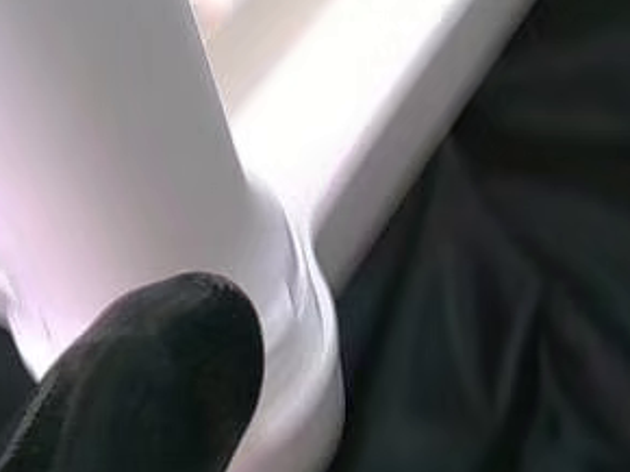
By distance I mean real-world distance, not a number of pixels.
Measured point to point, pixel (x=574, y=107) and pixel (x=522, y=92) are 1.5 cm apart.
Pixel (x=114, y=266) is more remote from the camera than pixel (x=164, y=462) by 5.3 cm.
From the viewpoint of this photo, pixel (x=574, y=107) is 22.5 cm away.
In this image, the depth of pixel (x=181, y=357) is roughly 8.2 cm.
